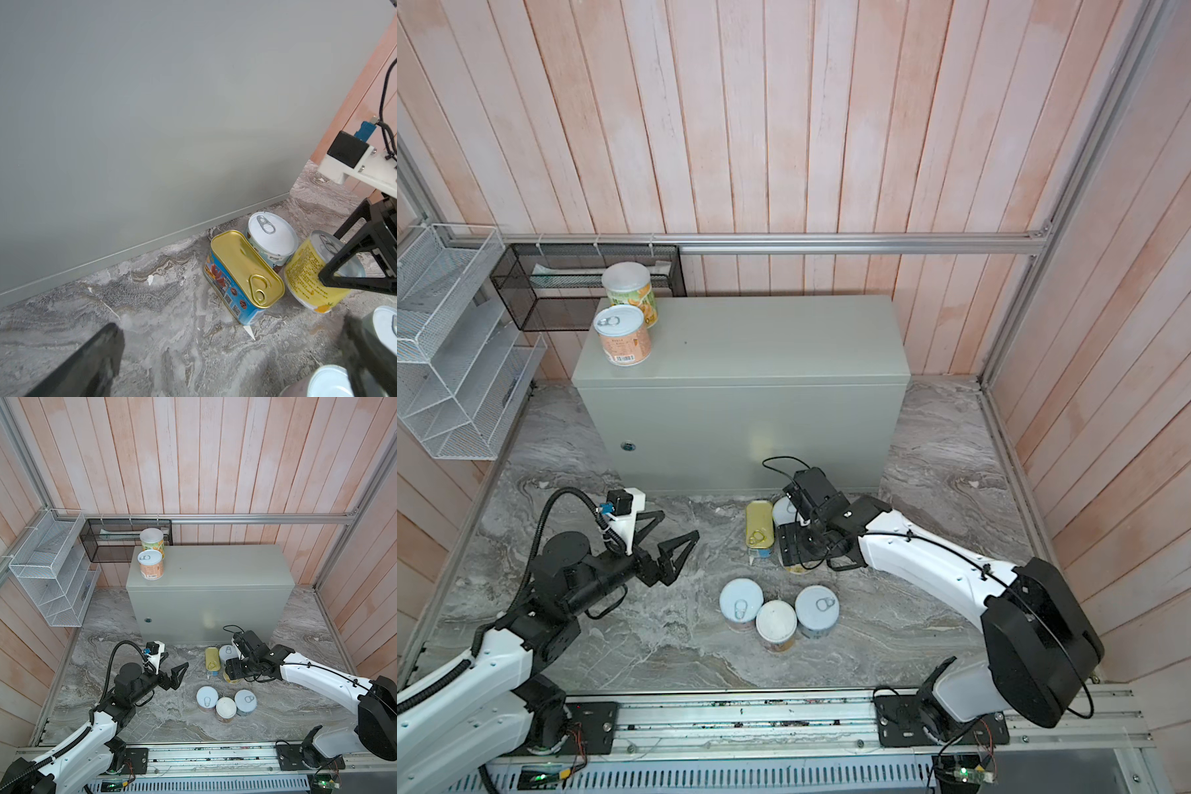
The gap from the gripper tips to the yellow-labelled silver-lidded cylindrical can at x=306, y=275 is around 18.9cm.
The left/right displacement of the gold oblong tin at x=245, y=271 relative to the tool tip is 2.1cm to the right.
